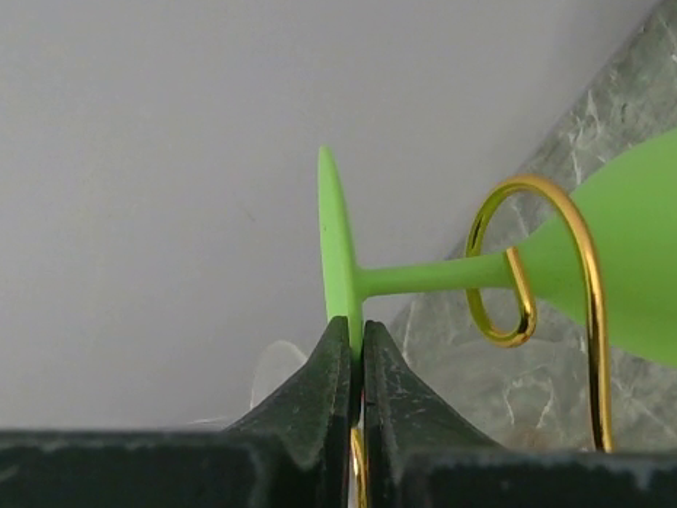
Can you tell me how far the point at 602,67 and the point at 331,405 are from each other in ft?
1.35

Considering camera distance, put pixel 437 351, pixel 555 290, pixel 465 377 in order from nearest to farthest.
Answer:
pixel 555 290 → pixel 465 377 → pixel 437 351

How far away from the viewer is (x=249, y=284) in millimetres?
488

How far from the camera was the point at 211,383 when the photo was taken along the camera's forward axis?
1.956ft

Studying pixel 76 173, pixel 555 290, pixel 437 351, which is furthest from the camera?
pixel 437 351

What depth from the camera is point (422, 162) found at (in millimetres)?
440

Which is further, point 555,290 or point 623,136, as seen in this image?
point 623,136

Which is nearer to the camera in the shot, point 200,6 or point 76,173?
point 200,6

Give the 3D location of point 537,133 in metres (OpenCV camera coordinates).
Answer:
(0.160, -0.097, 0.451)

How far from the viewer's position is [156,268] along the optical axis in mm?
434

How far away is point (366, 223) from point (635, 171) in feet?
1.08

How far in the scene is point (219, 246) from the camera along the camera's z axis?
17.27 inches

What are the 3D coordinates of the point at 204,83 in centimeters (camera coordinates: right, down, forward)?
(-7.6, -9.7, 33.0)

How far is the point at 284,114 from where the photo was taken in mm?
364

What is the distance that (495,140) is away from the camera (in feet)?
1.46

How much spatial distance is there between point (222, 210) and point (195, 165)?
0.157ft

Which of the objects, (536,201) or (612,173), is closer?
(612,173)

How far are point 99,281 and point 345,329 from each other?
34.2 centimetres

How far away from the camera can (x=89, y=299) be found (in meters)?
0.44

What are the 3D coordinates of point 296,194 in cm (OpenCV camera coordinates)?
(-3.1, -4.4, 42.4)

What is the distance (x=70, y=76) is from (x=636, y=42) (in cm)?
36.4

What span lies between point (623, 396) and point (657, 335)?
0.28 m

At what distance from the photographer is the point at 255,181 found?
40.0 cm
